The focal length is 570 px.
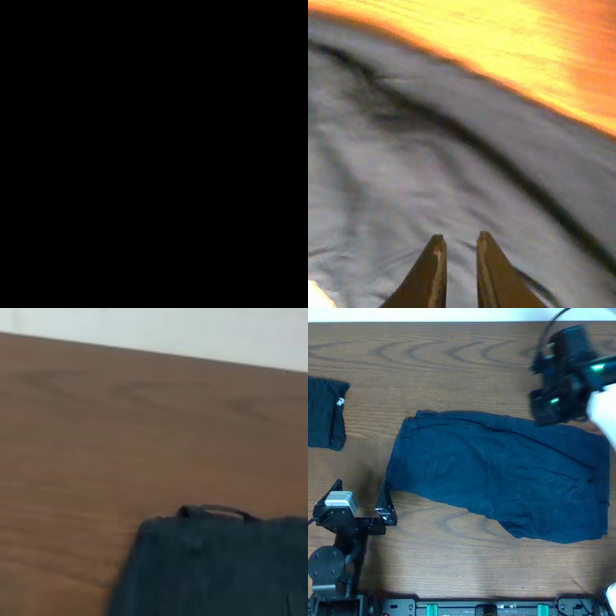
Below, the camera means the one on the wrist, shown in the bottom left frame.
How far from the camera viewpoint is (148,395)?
1.717 ft

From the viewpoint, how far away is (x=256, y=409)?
0.55 meters

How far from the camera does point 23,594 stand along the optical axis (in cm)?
30.9

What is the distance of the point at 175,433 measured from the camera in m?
0.48

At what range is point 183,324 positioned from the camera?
586mm

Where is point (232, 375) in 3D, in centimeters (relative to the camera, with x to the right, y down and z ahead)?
(8.2, -9.2, 59.8)

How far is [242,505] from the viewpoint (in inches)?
16.32

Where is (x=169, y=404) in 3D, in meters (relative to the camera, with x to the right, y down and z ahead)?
(0.014, -0.053, 0.518)

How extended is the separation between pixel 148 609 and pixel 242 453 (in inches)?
8.00

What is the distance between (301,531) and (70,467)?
0.17 metres

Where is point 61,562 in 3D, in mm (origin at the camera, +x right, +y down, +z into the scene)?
(-55, 59, 334)

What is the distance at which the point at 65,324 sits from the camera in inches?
22.62

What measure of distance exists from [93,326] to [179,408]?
5.55 inches

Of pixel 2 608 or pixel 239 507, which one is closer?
pixel 2 608

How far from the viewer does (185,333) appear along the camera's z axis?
0.59 meters

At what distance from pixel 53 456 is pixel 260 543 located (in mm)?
161

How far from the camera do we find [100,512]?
37.8 cm

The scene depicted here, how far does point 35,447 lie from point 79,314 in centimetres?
20.4

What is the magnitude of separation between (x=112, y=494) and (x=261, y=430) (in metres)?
0.18
